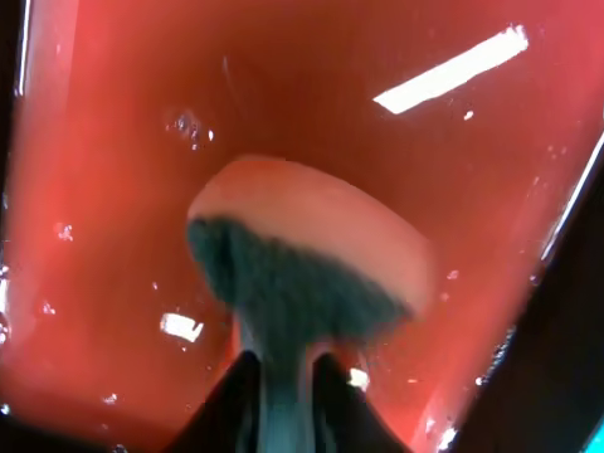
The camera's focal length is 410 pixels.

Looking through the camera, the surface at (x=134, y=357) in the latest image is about 14.8 cm away.
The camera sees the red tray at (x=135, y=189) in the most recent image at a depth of 13.1 cm.
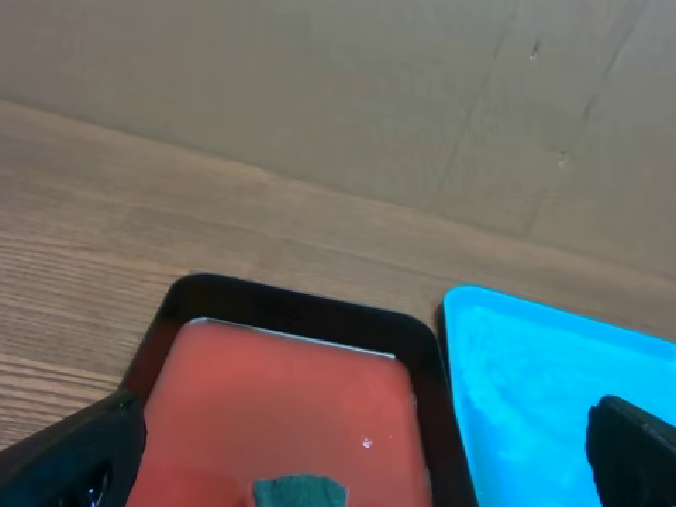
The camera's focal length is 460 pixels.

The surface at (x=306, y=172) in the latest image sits 58.7 cm from the camera.
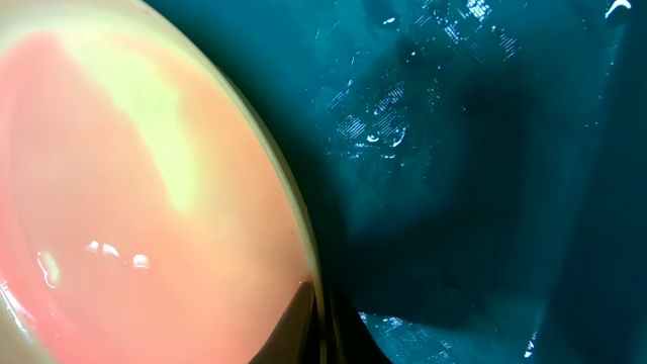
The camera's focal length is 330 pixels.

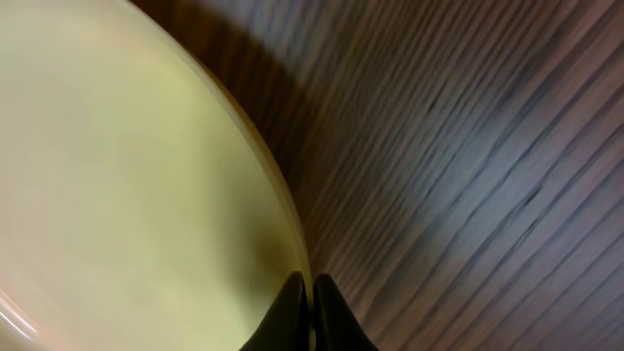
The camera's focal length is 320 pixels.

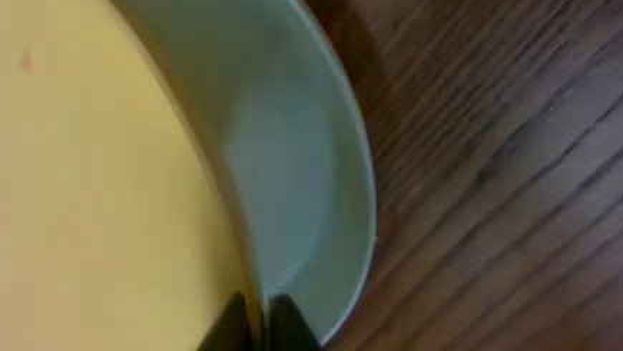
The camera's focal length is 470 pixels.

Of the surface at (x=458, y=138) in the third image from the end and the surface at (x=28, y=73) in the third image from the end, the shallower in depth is the surface at (x=458, y=138) in the third image from the end.
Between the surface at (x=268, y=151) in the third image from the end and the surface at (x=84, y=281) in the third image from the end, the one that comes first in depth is the surface at (x=268, y=151) in the third image from the end.
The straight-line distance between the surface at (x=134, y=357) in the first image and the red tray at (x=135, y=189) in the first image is 6.4 cm.
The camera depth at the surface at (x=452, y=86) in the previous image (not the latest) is 9.9 cm.
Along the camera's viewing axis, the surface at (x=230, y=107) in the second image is 55.4 cm out.
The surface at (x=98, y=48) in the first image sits 12.0 cm from the camera.
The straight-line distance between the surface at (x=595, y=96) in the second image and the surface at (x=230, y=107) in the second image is 42.9 cm.
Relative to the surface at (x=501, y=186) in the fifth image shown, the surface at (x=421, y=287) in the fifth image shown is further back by 2.4 cm.
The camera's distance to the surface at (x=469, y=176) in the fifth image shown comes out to 14.4 cm.
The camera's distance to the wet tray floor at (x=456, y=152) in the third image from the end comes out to 8.0 cm.
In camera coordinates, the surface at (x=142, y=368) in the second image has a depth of 27.1 cm.
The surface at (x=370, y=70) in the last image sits 13.3 cm from the camera.
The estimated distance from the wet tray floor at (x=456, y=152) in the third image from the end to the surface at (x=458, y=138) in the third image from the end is 0.3 cm.
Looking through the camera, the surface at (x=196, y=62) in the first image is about 12.0 cm away.
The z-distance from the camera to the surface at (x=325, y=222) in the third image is 9.4 cm.
